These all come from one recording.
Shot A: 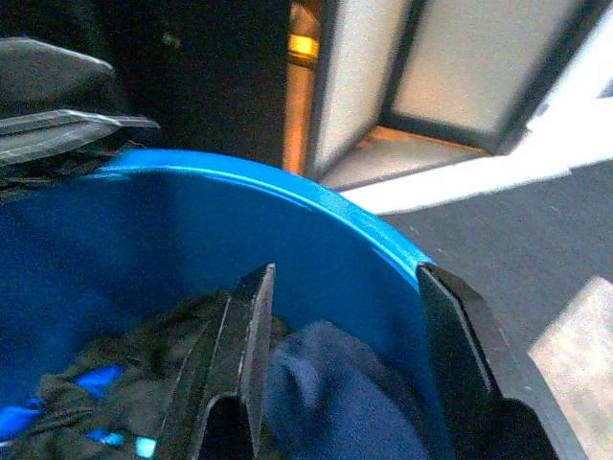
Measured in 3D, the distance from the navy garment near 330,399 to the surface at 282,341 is 6.1 cm.
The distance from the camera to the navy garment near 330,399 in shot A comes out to 20.0 cm.
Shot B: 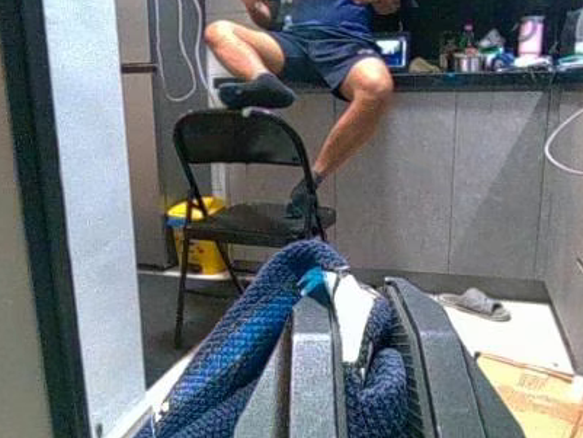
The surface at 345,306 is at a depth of 9.8 cm.
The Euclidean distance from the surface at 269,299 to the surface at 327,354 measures 2.8 cm.
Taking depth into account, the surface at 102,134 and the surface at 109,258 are 23.7 cm apart.
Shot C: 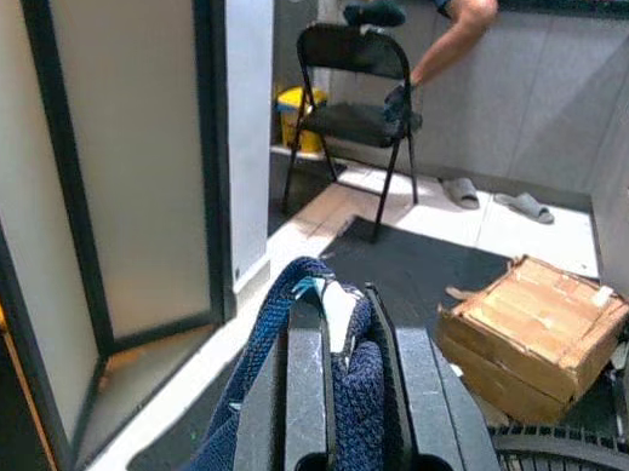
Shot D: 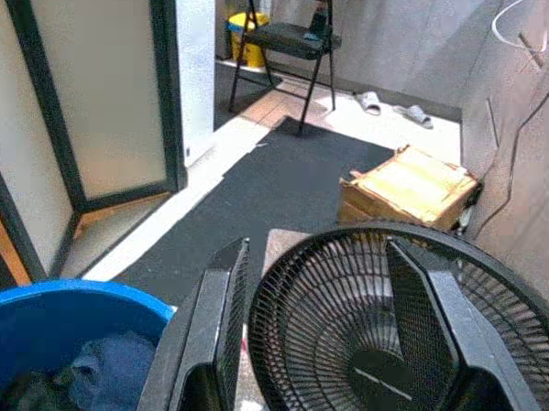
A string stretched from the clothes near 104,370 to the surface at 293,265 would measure 20.7 cm.
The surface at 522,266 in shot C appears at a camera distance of 127.9 cm.
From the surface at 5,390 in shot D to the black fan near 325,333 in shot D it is 35.2 cm.
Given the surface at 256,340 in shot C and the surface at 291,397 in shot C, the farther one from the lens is the surface at 256,340 in shot C.
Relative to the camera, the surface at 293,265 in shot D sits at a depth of 40.2 cm.
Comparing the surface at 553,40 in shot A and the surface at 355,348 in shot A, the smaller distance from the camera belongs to the surface at 355,348 in shot A.
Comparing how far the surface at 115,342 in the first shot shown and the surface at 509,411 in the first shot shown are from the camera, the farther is the surface at 115,342 in the first shot shown.
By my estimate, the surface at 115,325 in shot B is 117.4 cm from the camera.
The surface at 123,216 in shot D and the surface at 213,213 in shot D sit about 28.2 cm from each other.
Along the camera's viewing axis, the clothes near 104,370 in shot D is 35.2 cm out.
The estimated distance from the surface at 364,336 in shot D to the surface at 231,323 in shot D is 33.3 cm.
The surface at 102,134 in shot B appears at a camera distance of 111.0 cm.
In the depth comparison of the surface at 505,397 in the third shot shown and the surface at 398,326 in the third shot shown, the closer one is the surface at 398,326 in the third shot shown.
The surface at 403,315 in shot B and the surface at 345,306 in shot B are 1.0 cm apart.
